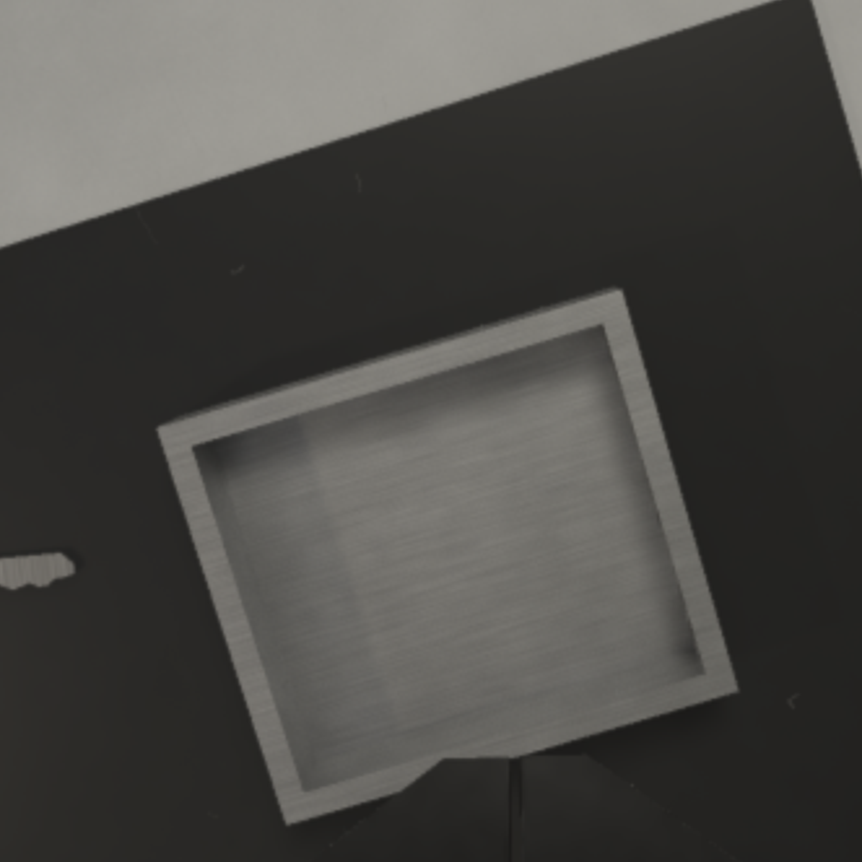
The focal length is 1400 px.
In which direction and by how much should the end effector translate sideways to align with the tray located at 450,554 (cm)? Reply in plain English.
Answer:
Centering the tool tip on the tray located at 450,554 calls for a sideways translation of 1.5 cm left.
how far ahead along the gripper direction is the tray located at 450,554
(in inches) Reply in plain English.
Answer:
The approach-axis offset between the TCP and the tray located at 450,554 is 9.0 in.
